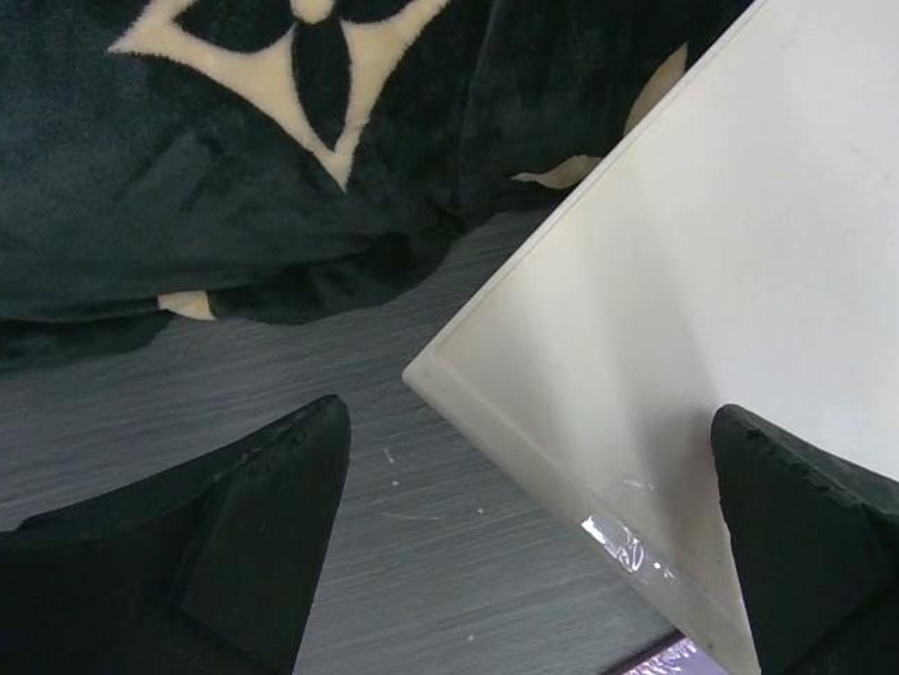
Measured only along the gripper's pointing direction, how far away from the fingertips is the black flowered blanket at (x=224, y=158) in inches? Return JSON. Answer: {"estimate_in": 6.2}
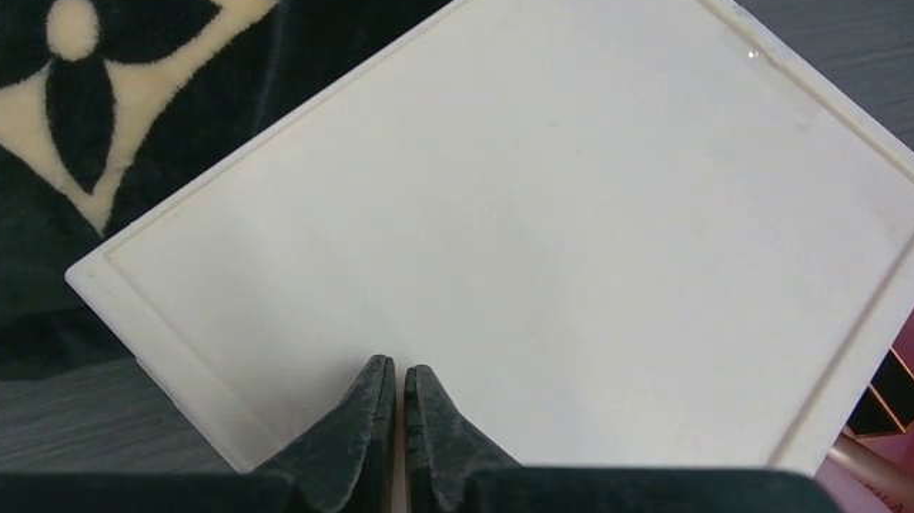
Measured only along the gripper's pointing direction, how far away from the fingertips is the rose-gold tube at (x=897, y=489) in inches? Return JSON. Answer: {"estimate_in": 0.6}
